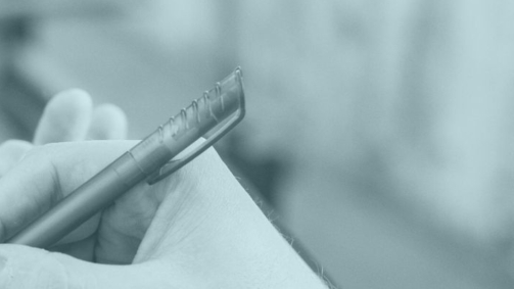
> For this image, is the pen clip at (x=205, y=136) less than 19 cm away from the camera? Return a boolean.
false
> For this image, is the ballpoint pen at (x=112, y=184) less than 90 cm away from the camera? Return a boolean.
true
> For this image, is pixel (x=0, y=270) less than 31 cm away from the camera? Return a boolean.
false
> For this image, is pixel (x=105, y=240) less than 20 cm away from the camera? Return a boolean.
false
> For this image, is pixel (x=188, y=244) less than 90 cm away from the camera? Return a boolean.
true
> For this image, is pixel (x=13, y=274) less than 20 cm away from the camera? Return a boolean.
false
